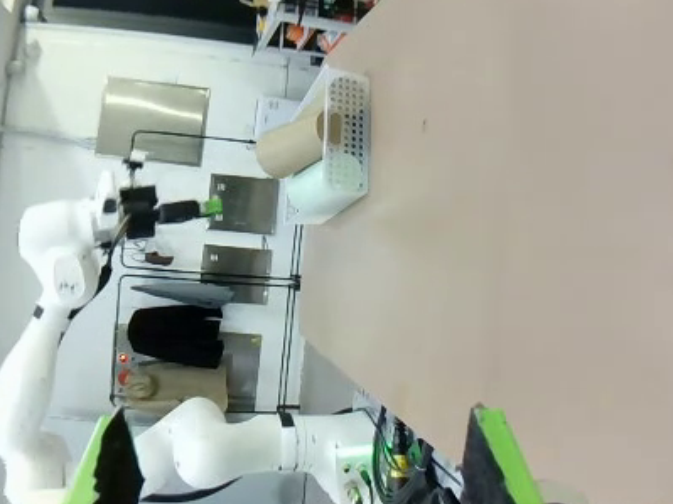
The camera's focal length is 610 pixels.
Distance (the basket near (344, 144), pixel (370, 450)) - 56.9 cm.
Distance (pixel (385, 90), pixel (270, 501)) - 378.8 cm.
Distance (pixel (284, 90), pixel (4, 34)) - 204.3 cm.
